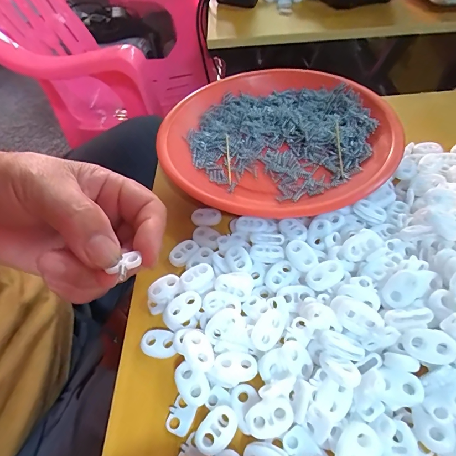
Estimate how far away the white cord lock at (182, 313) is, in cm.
19.1
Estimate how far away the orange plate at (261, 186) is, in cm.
28.1
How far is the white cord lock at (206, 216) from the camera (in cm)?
24.3
